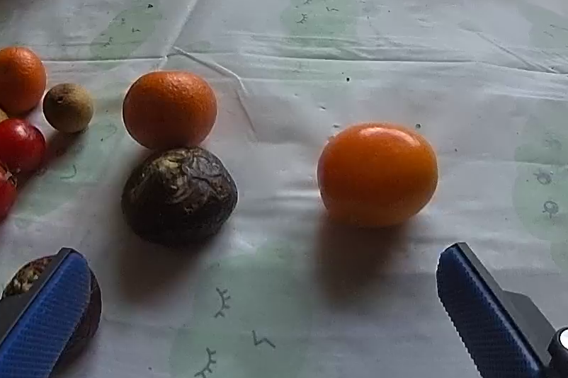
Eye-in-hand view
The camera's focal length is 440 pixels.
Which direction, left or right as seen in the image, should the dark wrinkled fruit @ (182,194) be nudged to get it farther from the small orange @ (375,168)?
left
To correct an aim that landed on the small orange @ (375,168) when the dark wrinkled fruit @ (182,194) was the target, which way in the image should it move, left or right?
left
